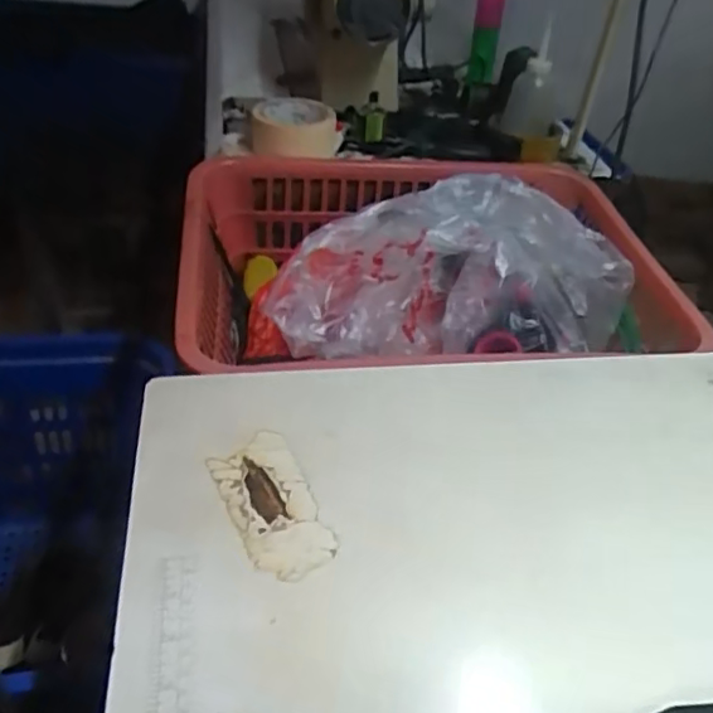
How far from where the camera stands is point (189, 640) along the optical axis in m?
0.357

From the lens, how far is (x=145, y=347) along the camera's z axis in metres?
0.838

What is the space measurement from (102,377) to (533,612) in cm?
62.2

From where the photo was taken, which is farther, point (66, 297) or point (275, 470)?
point (66, 297)

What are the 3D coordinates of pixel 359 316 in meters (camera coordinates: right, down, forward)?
(0.003, -0.037, 0.650)

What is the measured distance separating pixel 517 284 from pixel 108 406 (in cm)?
52.4

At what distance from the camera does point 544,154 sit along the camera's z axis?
35.35 inches

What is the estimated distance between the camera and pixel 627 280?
0.647 m

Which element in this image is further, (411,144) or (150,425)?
(411,144)

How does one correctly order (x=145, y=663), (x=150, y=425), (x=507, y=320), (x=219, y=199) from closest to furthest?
(x=145, y=663)
(x=150, y=425)
(x=507, y=320)
(x=219, y=199)

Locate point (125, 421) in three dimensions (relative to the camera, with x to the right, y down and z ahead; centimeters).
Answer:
(-28.4, 8.0, 86.4)

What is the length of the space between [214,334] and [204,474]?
230 mm

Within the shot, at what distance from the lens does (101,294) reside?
1559 mm

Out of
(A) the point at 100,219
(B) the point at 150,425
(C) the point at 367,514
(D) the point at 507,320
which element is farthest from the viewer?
(A) the point at 100,219

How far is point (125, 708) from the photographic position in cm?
32.8

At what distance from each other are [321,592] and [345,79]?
0.765 meters

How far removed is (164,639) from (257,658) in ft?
0.160

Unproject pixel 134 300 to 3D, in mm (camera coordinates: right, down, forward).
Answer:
(-488, -123, 1545)

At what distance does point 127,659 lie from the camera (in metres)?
0.350

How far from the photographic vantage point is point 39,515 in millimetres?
960

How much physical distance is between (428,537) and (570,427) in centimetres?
13.3

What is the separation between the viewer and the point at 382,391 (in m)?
0.524

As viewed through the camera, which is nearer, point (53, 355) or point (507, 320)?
point (507, 320)
